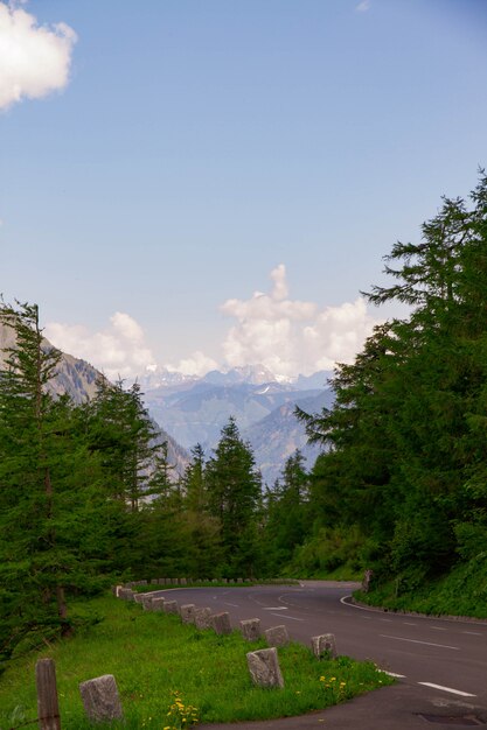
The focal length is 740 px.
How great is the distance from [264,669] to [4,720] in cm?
469

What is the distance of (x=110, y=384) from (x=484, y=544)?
4373 cm

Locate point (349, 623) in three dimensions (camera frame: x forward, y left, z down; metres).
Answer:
(23.45, -3.37, 8.21)

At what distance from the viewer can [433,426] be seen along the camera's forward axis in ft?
83.8

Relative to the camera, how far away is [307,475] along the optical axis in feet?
126

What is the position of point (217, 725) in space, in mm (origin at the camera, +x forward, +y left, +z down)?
(9305, 324, 4552)

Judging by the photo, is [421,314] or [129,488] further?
[129,488]

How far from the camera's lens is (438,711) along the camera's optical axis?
9445 millimetres

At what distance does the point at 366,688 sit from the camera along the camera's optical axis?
10852mm

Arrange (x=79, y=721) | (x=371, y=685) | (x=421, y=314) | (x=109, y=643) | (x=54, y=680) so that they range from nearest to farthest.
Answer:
(x=54, y=680)
(x=79, y=721)
(x=371, y=685)
(x=109, y=643)
(x=421, y=314)

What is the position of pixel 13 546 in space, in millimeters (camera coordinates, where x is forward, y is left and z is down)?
(21719, 6762, 5338)

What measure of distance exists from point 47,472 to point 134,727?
14649mm

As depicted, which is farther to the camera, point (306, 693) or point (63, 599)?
point (63, 599)

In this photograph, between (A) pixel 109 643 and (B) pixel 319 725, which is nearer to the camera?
(B) pixel 319 725

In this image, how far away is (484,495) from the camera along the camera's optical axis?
2119 centimetres

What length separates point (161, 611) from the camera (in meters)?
25.9

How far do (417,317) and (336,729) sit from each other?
70.2 ft

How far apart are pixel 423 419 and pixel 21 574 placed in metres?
14.9

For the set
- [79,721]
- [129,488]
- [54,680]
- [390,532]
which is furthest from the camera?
[129,488]

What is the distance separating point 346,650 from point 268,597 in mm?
26022

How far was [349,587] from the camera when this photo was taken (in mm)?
54969

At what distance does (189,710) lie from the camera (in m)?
9.63

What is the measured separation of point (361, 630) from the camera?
20984 mm
